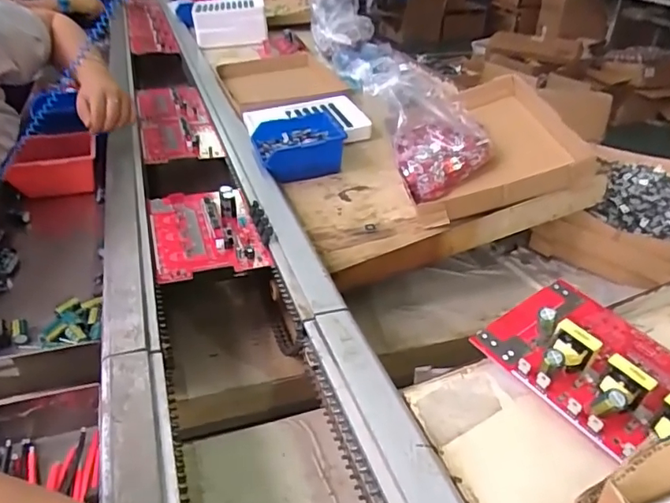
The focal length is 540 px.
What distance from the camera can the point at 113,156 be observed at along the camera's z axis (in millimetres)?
850

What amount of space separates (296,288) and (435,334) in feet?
0.673

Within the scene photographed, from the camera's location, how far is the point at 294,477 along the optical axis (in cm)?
49.1

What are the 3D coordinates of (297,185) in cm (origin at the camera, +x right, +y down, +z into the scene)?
(-5.6, -9.9, 80.8)

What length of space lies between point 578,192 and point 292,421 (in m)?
0.450

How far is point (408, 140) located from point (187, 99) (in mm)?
519

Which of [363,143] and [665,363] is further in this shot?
[363,143]

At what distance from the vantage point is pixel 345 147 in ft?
2.983

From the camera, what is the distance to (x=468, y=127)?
767 mm

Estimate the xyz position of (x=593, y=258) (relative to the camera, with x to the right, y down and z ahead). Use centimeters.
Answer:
(37.1, 1.1, 76.7)

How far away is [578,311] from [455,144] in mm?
344

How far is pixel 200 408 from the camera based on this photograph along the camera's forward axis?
1.905 ft

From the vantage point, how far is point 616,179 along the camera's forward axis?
34.39 inches

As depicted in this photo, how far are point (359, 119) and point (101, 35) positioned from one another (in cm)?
132.7

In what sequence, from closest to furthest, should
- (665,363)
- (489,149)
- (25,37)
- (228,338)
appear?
(665,363) < (228,338) < (489,149) < (25,37)

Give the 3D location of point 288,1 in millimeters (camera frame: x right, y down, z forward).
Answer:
(-148, -803, 1719)

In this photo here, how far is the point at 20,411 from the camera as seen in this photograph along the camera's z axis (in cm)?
44.5

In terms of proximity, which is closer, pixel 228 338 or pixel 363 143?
pixel 228 338

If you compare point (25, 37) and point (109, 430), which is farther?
point (25, 37)

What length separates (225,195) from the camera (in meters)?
0.710

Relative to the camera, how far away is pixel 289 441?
0.524m

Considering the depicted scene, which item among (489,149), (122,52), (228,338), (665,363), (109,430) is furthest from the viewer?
(122,52)

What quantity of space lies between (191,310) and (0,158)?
1.334 feet
